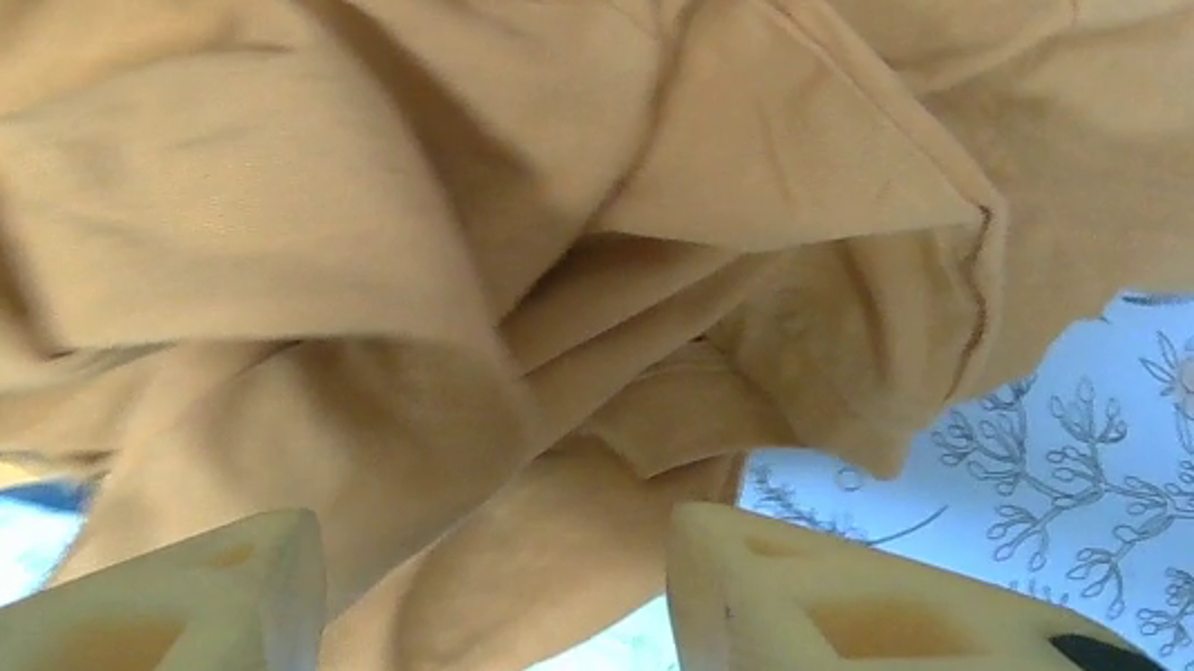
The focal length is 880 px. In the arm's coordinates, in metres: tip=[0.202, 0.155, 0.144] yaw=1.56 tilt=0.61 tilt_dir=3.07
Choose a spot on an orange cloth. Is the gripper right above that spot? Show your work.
Orange cloth: at (441, 115)
Where the gripper would land: (481, 492)
Gap right in the picture ≈ -0.007 m
Gap up in the picture ≈ 0.064 m
Picture right, in the arm's axes = (cos(yaw), sin(yaw)) = (cos(1.56), sin(1.56)) = (0.011, 1.000)
Picture up, in the arm's axes = (-sin(yaw), cos(yaw)) = (-1.000, 0.011)
Move = gap right * picture right + gap up * picture up = -0.007 * (0.011, 1.000) + 0.064 * (-1.000, 0.011) = (-0.064, -0.006) m
Target = tip + move = (0.202, 0.155) + (-0.064, -0.006) = (0.138, 0.149) m
Length of the move = sqrt((-0.064)^2 + (-0.006)^2) = 0.064 m
Lined up (within 0.02 m)? 0.064 >= 0.02, so no
